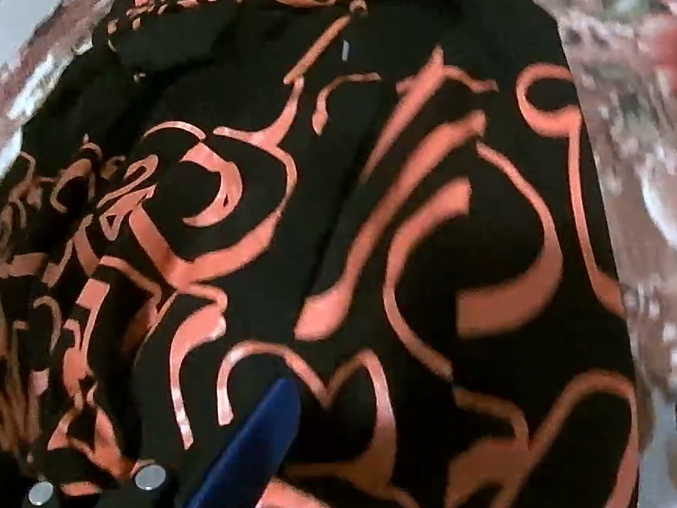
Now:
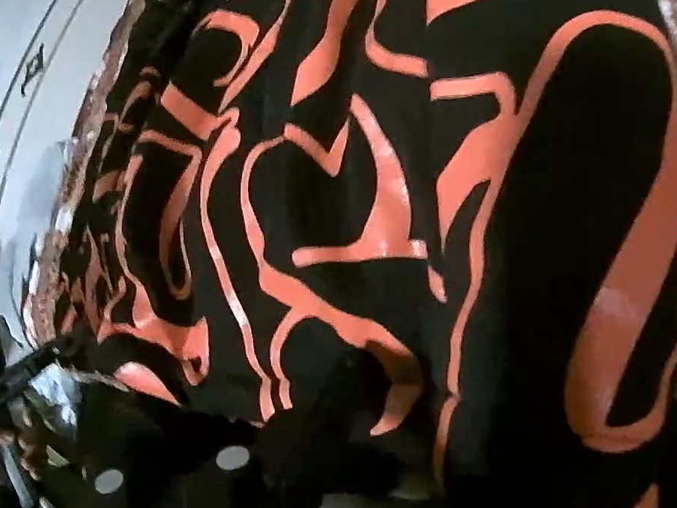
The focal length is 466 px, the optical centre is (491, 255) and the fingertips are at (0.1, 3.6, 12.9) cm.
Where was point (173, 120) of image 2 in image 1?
[141, 250]
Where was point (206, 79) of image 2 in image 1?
[177, 213]
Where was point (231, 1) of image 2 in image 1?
[218, 139]
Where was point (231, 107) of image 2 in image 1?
[215, 285]
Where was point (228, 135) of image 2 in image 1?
[211, 317]
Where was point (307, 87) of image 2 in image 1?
[315, 328]
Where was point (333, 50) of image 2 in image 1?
[347, 297]
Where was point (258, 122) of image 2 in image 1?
[244, 314]
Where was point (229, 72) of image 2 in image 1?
[201, 214]
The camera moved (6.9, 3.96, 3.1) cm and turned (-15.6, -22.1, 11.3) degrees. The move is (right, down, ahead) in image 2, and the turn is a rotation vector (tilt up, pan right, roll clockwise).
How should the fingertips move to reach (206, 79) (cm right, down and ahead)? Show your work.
Match in image 1: (177, 213)
Lens distortion: too large to triangulate
Depth ≈ 18.9 cm
Right of the camera ≈ -14.2 cm
Down from the camera ≈ -8.8 cm
Offset = (right, down, depth) - fingertips = (-14.2, -8.8, 18.9) - (0.1, 3.6, 12.9) = (-14.3, -12.4, 6.0) cm
Would the fingertips close on that exact spot? no
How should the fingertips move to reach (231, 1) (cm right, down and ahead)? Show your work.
Match in image 1: (218, 139)
Lens distortion: too large to triangulate
Depth ≈ 19.8 cm
Right of the camera ≈ -14.2 cm
Down from the camera ≈ -13.9 cm
Offset = (right, down, depth) - fingertips = (-14.2, -13.9, 19.8) - (0.1, 3.6, 12.9) = (-14.3, -17.5, 6.9) cm
Would the fingertips close on that exact spot? no
